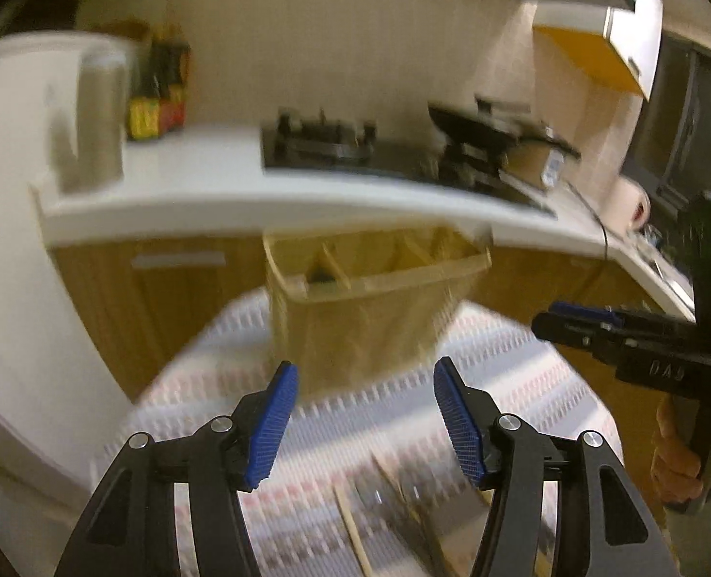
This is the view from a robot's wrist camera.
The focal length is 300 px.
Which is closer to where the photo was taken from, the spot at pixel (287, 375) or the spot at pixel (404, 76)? The spot at pixel (287, 375) is nearer.
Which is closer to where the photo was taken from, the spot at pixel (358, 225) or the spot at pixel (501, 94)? The spot at pixel (358, 225) is nearer.
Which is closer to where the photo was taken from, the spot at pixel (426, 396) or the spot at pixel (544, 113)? The spot at pixel (426, 396) is nearer.
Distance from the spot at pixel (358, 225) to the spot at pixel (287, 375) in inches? Roughly 6.4 inches.
